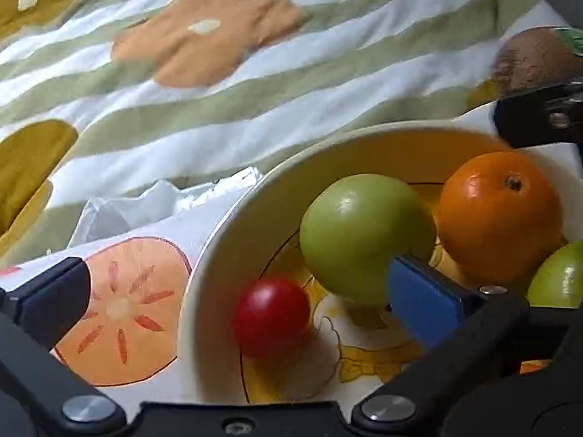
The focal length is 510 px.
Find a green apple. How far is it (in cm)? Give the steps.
Location: (367, 238)
Edge pixels: (321, 284), (411, 188)
Apparent span = √((411 − 321)² + (284 − 188)²) = 132 px
Real span ≈ 5.2 cm
Distance = focal length × real span / apparent span = 510 × 5.2 / 132 = 20.1 cm
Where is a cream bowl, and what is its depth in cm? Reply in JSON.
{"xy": [204, 275], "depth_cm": 20.3}
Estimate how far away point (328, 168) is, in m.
0.240
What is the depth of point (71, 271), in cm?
13.0
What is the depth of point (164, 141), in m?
0.587
